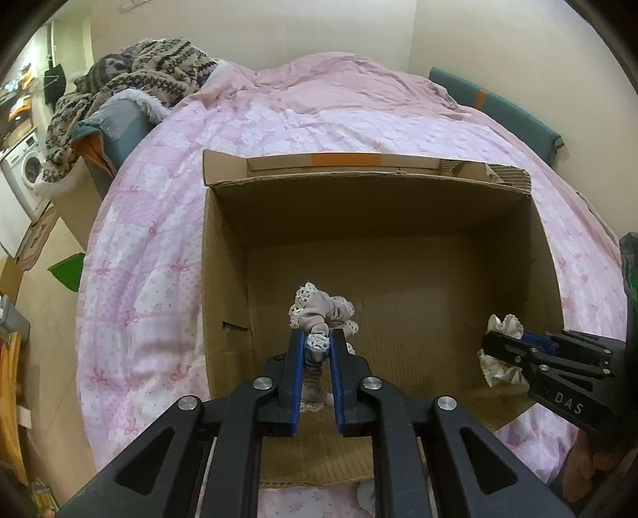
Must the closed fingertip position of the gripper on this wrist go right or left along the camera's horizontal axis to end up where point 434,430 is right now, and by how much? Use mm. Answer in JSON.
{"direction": "right", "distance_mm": 36}

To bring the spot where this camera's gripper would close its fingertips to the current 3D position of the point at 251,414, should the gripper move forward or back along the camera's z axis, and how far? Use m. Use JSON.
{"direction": "back", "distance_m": 0.069}

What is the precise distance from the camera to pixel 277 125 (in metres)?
0.58

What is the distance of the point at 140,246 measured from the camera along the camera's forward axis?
25.5 centimetres

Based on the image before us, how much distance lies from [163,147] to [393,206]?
414 millimetres

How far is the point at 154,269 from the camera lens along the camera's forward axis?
0.25 m

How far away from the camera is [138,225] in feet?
0.85

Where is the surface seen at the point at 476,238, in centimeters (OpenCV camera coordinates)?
(19.4, -3.9, 25.2)

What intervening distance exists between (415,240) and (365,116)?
620 mm

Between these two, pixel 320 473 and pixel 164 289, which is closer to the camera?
pixel 320 473

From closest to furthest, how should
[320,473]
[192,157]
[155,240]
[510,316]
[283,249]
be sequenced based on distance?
[320,473] → [510,316] → [283,249] → [155,240] → [192,157]

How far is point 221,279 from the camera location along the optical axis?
0.14m

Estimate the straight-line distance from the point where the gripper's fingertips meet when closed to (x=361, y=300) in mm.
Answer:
104

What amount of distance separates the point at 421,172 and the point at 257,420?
1.188ft

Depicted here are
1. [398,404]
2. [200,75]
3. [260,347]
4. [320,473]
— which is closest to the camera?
[398,404]

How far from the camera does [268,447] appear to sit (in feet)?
0.48

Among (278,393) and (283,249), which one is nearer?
(278,393)

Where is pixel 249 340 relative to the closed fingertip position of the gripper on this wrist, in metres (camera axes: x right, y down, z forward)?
(-0.058, 0.025, 0.069)

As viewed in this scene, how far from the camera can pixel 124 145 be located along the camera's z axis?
0.30 m

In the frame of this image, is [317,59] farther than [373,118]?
Yes

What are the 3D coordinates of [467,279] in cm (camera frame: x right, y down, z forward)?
(17.0, 1.0, 23.9)

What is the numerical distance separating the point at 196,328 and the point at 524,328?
34.5 centimetres

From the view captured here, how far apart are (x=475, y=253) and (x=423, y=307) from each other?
0.340 ft

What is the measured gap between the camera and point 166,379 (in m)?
0.19

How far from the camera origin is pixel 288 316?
22.0 cm

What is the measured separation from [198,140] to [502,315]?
0.61m

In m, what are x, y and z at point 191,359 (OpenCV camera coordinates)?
(-0.126, 0.090, 0.214)
